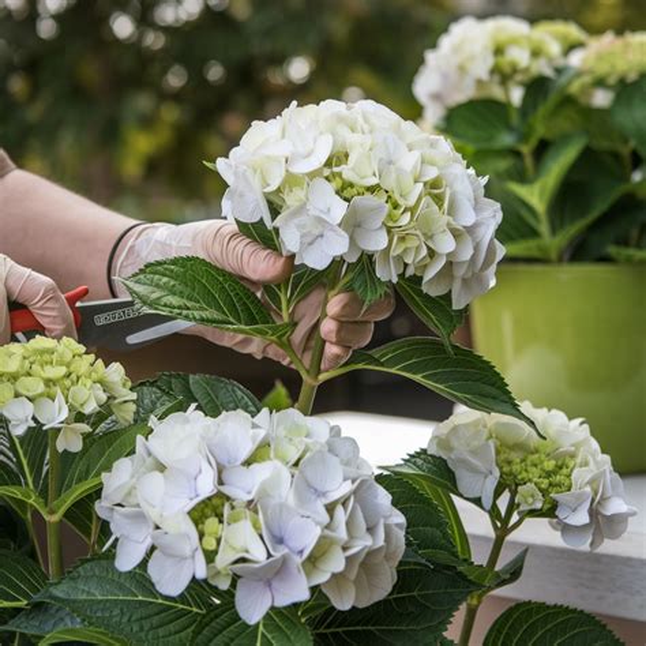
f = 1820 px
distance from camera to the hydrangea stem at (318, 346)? Approximately 1.004 meters.
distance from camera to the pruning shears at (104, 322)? Approximately 1.083 meters.
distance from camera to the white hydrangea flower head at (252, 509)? Approximately 0.840 meters.
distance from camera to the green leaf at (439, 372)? Approximately 0.993 meters.
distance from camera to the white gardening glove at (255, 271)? Approximately 0.968 meters.
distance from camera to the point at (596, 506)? Approximately 1.038 meters.
